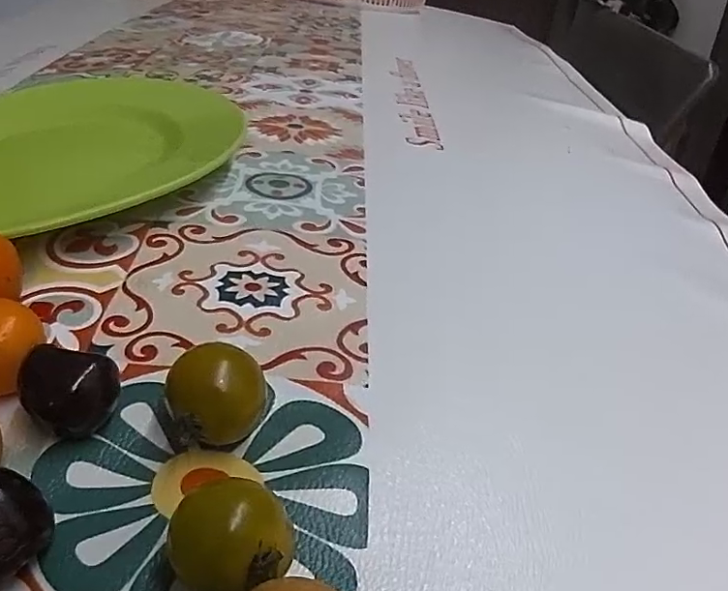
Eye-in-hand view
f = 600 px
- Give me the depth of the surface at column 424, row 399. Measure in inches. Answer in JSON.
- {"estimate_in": 7.3}
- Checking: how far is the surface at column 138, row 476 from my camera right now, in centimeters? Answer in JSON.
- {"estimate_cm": 14.4}
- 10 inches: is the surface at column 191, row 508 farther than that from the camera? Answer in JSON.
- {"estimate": false}
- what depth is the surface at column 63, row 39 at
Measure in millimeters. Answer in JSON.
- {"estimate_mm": 592}
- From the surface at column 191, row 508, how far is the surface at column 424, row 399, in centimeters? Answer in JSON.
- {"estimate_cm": 9.0}
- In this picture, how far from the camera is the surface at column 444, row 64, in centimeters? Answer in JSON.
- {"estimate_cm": 61.0}
